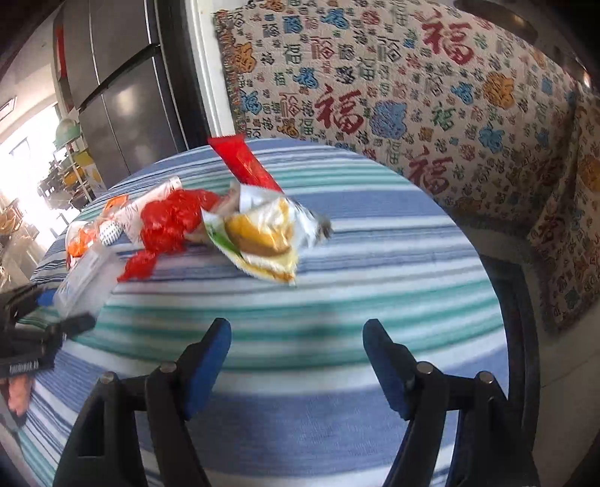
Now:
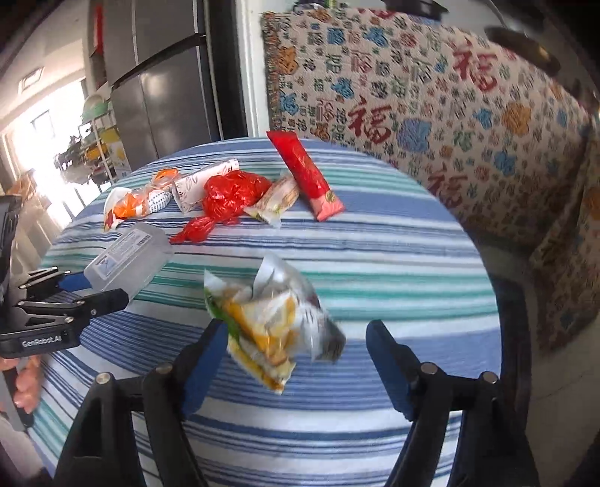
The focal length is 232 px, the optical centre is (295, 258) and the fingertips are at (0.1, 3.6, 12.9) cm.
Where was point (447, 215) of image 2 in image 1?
[435, 209]
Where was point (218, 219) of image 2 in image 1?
[158, 251]
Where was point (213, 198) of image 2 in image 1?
[150, 228]
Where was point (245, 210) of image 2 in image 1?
[187, 237]
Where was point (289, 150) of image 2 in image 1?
[234, 157]
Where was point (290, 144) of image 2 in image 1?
[235, 149]
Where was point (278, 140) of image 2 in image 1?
[222, 147]
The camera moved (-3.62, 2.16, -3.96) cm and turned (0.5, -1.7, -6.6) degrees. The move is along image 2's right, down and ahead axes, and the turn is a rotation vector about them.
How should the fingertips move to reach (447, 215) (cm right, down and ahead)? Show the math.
In image 1: (435, 209)
Lens distortion: too large to triangulate
Depth ≈ 26.4 cm
Right of the camera ≈ 20.9 cm
Down from the camera ≈ -5.9 cm
Offset = (right, down, depth) − fingertips = (20.9, -5.9, 26.4) − (0.1, 3.6, 12.9) = (20.8, -9.5, 13.5) cm
Is that point where the fingertips would close? no
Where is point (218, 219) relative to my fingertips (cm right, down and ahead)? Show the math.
In image 1: (158, 251)
Lens distortion: too large to triangulate
Depth ≈ 22.6 cm
Right of the camera ≈ -7.9 cm
Down from the camera ≈ -4.0 cm
Offset = (right, down, depth) − fingertips = (-7.9, -4.0, 22.6) − (0.1, 3.6, 12.9) = (-8.0, -7.6, 9.7) cm
Is that point where the fingertips would close? no
